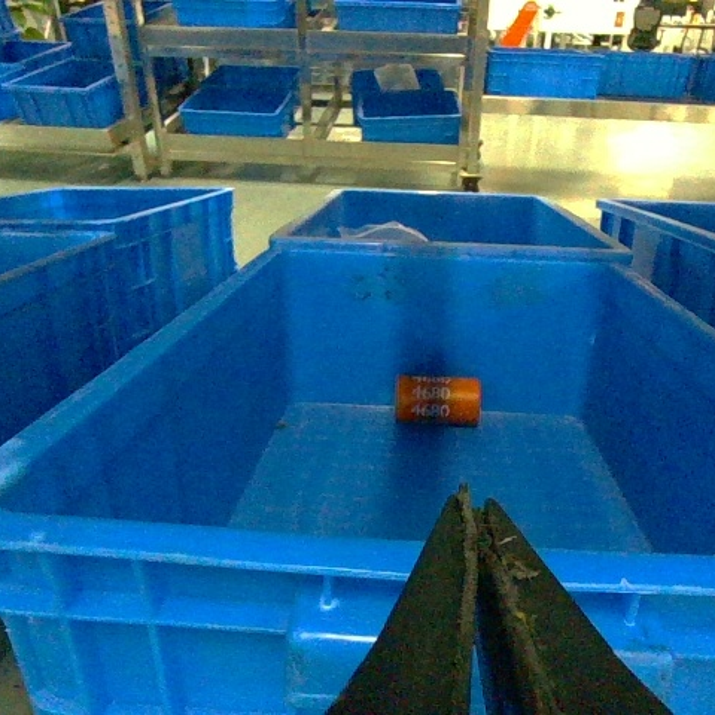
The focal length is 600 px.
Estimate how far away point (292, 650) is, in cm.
16.1
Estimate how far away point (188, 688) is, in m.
0.188
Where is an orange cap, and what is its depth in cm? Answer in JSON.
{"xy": [438, 401], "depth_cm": 54.7}
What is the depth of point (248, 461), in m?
0.468
